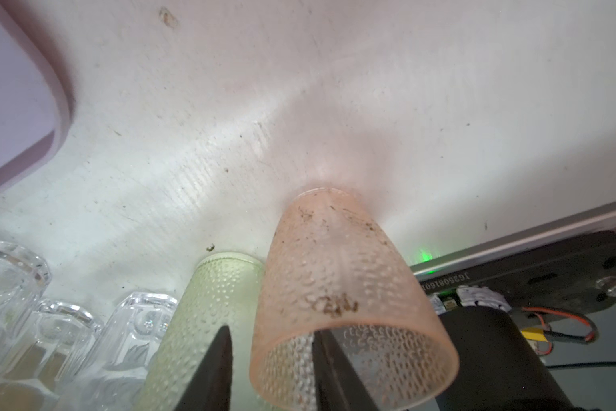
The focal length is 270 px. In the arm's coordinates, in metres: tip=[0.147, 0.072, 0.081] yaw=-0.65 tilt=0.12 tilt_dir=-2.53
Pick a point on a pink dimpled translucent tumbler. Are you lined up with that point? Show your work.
Pink dimpled translucent tumbler: pixel (341, 283)
Going straight down, the gripper lands at: (278, 203)
Gap right in the image ≈ 0.023 m
Gap up in the image ≈ 0.018 m, ignoring height (the point only appears below the landing spot because of the viewpoint)
Image right, in the arm's axes = (cos(yaw), sin(yaw)) = (cos(-0.65), sin(-0.65)) = (0.796, -0.605)
Image up, in the arm's axes = (-sin(yaw), cos(yaw)) = (0.605, 0.796)
Move = gap right × image right + gap up × image up = 0.023 × (0.796, -0.605) + 0.018 × (0.605, 0.796) = (0.029, 0.000) m
Goal = tip + move = (0.147, 0.072) + (0.029, 0.000) = (0.176, 0.072) m
Distance to move = √(0.029² + 0.000²) = 0.029 m
Lined up (within 0.02 m)? 0.029 ≥ 0.02, so no
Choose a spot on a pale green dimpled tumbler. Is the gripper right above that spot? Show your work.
Pale green dimpled tumbler: pixel (218, 301)
Going straight down, the gripper lands at: (278, 203)
Gap right in the image ≈ -0.032 m
Gap up in the image ≈ -0.037 m
Image right, in the arm's axes = (cos(yaw), sin(yaw)) = (cos(-0.65), sin(-0.65)) = (0.796, -0.605)
Image up, in the arm's axes = (-sin(yaw), cos(yaw)) = (0.605, 0.796)
Move = gap right × image right + gap up × image up = -0.032 × (0.796, -0.605) + (-0.037) × (0.605, 0.796) = (-0.048, -0.010) m
Goal = tip + move = (0.147, 0.072) + (-0.048, -0.010) = (0.099, 0.062) m
Distance to move = √((-0.048)² + (-0.010)²) = 0.049 m
Lined up (within 0.02 m)? 0.049 ≥ 0.02, so no
